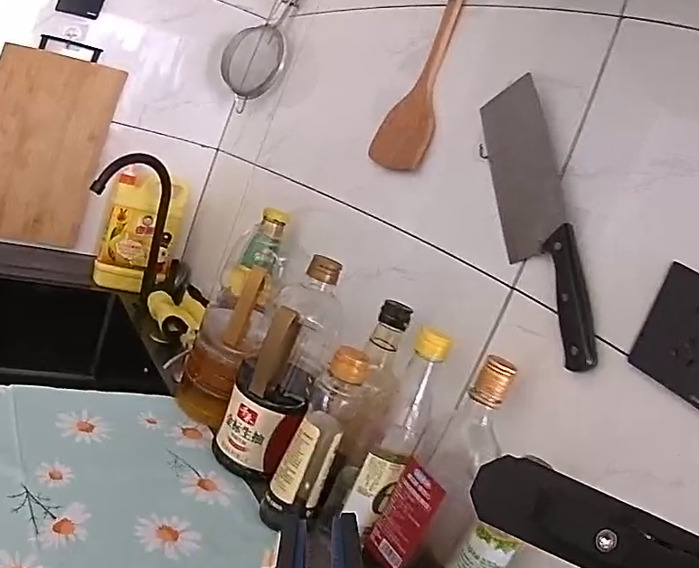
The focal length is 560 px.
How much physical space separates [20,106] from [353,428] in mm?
847

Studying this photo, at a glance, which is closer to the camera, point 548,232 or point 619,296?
point 619,296

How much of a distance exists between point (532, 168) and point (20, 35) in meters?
0.911

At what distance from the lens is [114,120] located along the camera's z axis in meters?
1.005

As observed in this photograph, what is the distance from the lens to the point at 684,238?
39.3cm

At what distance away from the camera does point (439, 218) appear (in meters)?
0.614

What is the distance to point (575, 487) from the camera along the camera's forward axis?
0.128m

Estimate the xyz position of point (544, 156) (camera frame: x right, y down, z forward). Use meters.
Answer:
(0.181, -0.125, 0.495)

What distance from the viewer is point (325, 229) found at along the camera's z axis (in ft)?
2.553

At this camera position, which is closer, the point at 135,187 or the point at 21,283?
the point at 21,283

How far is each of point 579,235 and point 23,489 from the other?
1.844ft

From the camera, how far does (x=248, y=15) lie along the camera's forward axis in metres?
1.061

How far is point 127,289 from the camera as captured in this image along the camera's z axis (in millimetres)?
1050

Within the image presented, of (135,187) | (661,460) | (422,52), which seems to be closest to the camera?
(661,460)

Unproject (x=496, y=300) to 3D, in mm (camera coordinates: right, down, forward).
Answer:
(143, 13, 532)

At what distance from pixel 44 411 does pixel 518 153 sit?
58.6 cm

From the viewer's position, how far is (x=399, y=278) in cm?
64.4
